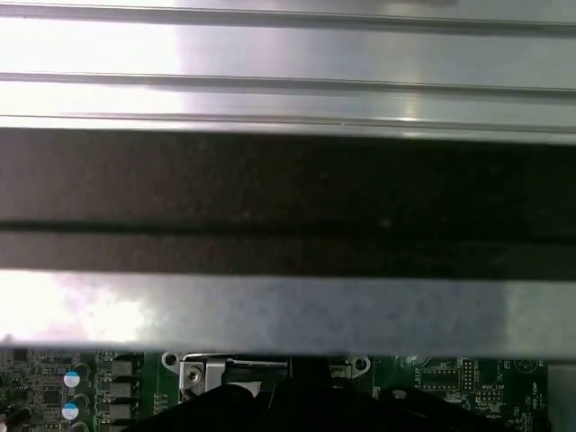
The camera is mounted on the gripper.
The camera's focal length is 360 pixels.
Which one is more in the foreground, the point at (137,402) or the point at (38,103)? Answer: point at (137,402)
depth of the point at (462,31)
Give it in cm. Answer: 21.1
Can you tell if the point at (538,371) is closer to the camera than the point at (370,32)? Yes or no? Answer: yes
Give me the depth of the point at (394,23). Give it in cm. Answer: 21.0
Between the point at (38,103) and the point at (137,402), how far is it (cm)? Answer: 17.8
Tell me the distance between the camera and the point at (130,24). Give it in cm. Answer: 20.6
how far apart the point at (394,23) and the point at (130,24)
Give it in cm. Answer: 15.5
